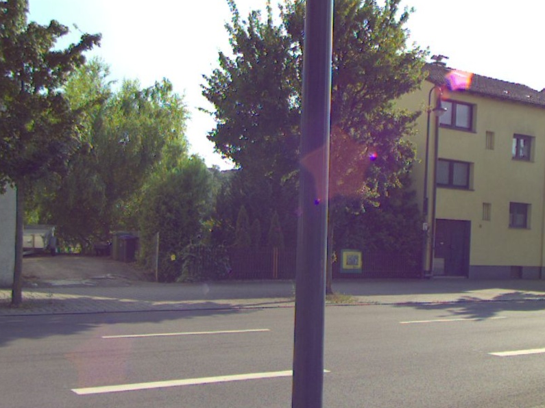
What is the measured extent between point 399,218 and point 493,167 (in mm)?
5481

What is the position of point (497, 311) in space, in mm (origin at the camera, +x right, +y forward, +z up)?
(4932, 14886, -2272)

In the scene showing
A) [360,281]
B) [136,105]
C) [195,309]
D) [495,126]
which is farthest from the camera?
[136,105]

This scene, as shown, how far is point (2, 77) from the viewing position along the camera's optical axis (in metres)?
13.9

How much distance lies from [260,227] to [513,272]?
10.7 metres

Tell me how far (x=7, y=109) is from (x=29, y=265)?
7.25m

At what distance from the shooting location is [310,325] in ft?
38.7

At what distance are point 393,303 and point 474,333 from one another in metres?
5.15

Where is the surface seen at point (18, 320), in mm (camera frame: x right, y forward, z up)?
(-4252, 11095, -1878)

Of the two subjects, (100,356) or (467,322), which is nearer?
(100,356)

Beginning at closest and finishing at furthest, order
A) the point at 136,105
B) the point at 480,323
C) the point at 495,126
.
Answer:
the point at 480,323, the point at 495,126, the point at 136,105

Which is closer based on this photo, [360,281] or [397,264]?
[360,281]

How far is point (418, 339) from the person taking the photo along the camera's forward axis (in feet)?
34.0

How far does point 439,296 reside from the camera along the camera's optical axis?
18690 mm

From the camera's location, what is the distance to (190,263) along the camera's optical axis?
2054cm

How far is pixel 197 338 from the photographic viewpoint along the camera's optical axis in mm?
9886

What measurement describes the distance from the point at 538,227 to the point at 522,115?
15.4 ft

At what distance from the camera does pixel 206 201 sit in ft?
86.8

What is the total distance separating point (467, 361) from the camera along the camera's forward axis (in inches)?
330

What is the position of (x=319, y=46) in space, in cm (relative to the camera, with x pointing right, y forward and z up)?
(18, 270, 60)

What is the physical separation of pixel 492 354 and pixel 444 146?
58.9ft

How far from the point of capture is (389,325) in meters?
12.0
